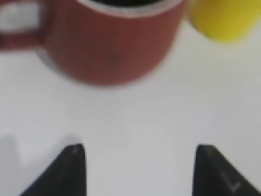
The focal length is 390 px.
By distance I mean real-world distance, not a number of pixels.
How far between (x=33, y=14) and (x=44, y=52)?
0.102ft

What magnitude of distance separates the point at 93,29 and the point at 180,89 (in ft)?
0.310

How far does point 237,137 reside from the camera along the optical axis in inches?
10.03

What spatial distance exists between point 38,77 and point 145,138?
0.255 ft

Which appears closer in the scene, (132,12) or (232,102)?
(132,12)

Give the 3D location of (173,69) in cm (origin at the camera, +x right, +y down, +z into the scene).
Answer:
(2.9, -1.9, 26.9)

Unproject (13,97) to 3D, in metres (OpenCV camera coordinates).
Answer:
(-0.072, 0.000, 0.243)

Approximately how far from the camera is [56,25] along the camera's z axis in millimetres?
201

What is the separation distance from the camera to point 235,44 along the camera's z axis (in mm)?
285

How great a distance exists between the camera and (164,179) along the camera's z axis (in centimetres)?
23.7

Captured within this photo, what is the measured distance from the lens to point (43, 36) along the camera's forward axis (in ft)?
0.737

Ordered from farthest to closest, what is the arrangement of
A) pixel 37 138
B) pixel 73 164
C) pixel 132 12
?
pixel 37 138 > pixel 132 12 > pixel 73 164

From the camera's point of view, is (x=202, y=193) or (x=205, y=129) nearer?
(x=202, y=193)

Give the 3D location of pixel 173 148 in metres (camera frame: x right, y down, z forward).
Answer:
(0.026, 0.031, 0.245)

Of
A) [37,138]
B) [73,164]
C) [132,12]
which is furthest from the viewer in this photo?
[37,138]

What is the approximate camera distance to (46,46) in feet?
0.757

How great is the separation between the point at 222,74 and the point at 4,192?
0.157 meters

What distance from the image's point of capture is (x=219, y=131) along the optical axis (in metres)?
0.255

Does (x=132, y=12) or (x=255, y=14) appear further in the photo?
(x=255, y=14)

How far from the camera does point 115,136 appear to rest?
0.797 ft

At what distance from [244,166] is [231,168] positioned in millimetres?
154

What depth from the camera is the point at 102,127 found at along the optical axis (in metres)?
0.244

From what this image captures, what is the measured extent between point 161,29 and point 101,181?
0.093m
